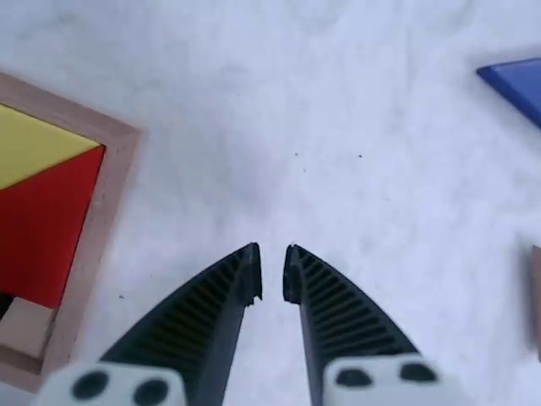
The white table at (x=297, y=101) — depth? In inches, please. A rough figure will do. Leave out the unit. 6
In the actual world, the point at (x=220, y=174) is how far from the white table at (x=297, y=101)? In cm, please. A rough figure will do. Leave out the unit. 4
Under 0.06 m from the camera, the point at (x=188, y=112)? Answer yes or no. no
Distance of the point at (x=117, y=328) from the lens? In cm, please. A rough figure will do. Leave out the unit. 18
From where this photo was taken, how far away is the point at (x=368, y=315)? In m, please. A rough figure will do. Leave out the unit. 0.10
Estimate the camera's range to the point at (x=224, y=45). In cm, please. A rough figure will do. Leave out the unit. 15
